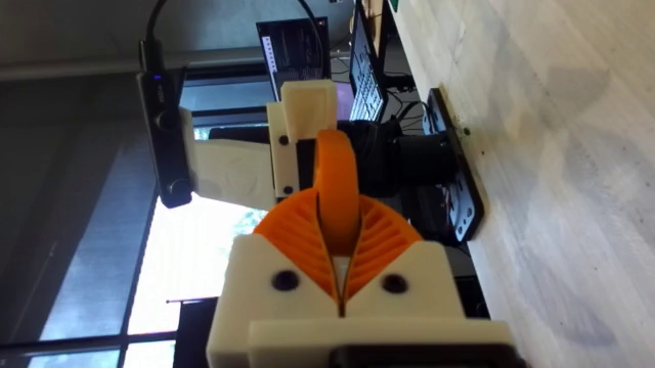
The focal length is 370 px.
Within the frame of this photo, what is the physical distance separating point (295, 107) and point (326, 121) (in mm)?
21

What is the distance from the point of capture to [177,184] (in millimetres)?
300

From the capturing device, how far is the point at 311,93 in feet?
0.740

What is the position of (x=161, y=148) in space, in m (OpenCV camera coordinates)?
(-0.129, -0.023, 0.284)

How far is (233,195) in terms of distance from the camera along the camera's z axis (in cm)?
31.8

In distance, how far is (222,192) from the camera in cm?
31.7

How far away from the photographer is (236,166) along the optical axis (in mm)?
312

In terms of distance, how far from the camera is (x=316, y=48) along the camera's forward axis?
1213mm

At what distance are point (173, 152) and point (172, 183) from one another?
0.026 meters

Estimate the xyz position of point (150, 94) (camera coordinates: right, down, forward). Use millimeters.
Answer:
(-129, -60, 267)

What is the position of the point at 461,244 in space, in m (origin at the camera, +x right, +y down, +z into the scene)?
(0.153, 0.079, 0.444)

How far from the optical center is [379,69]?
3.050 feet

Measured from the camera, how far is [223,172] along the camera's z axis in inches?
12.33

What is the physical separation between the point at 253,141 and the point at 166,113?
0.074 m

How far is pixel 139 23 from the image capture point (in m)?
2.513
